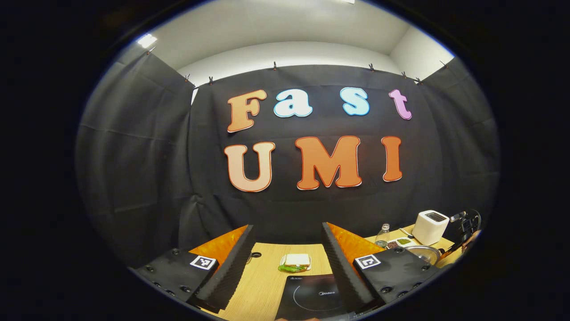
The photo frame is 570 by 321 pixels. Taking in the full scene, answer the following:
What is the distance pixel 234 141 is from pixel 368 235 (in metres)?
0.995

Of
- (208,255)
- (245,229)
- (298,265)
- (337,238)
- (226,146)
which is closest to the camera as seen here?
(208,255)

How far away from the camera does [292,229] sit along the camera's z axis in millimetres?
690

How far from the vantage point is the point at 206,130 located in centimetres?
80.9

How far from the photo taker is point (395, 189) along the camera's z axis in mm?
591

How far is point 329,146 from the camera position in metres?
0.661

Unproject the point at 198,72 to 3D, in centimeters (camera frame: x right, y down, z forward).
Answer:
(-119.0, -140.4, 128.8)

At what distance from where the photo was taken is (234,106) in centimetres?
78.9

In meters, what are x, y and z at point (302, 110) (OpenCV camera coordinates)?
(0.094, -0.311, 0.701)

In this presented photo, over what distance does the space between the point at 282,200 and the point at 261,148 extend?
327 mm

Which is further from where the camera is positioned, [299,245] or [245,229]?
[299,245]

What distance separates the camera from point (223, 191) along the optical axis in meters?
0.767

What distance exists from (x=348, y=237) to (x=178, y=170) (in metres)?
0.901

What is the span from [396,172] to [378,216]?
29.0 cm

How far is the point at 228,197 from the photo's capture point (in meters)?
0.761

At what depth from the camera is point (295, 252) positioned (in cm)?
57.7

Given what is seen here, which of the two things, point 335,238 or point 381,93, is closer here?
point 335,238

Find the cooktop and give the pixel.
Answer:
(311, 297)
